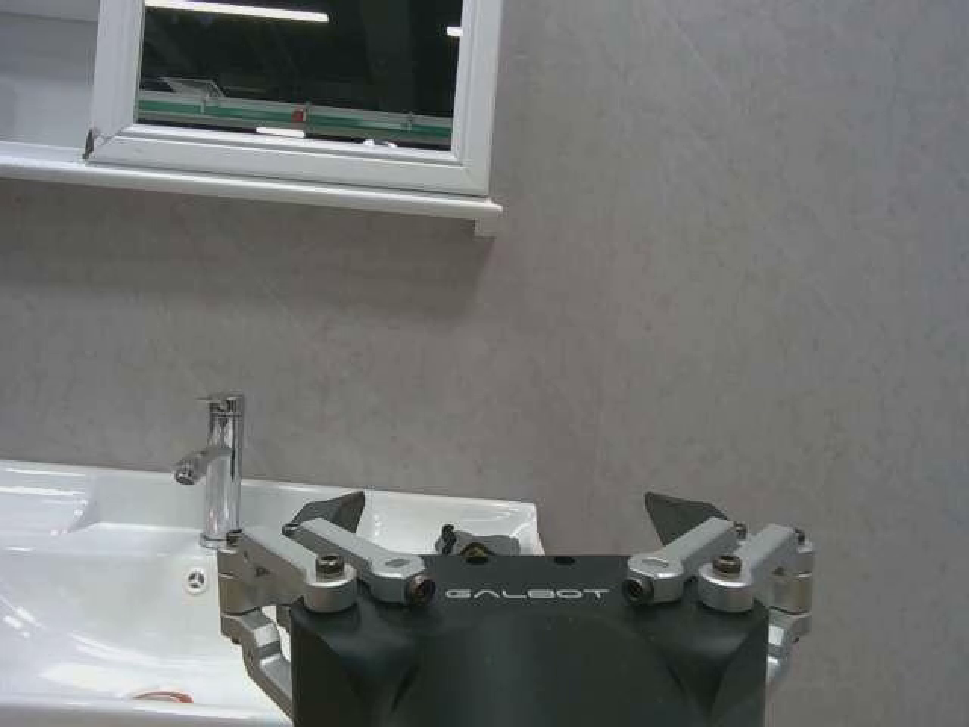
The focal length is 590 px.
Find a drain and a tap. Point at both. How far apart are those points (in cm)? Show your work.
Drain: at (197, 582), depth ≈ 66.8 cm
Tap: at (217, 462), depth ≈ 70.2 cm
Gap in the image plane ≈ 13.2 cm
Depth gap = 70.2 − 66.8 = 3.4 cm
Distance = √(gap in the image plane² + depth gap²) = √(13.2² + 3.4²) = 13.6 cm
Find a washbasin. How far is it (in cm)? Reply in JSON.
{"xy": [112, 642], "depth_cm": 63.8}
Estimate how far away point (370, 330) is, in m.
0.80
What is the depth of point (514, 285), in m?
0.80
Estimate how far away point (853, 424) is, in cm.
81.3
